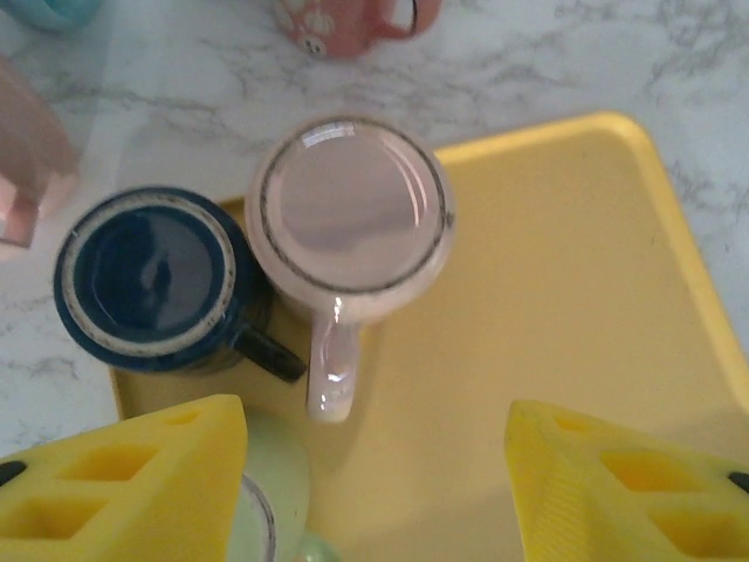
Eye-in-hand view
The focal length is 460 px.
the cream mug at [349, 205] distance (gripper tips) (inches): 4.0
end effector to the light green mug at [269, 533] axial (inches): 1.1
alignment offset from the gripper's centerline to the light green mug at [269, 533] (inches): left: 1.5 / down: 3.4
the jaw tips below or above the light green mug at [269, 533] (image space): above
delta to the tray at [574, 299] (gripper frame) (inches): right: 5.1 / down: 3.5 / forward: 7.6
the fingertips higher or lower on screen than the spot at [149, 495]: higher
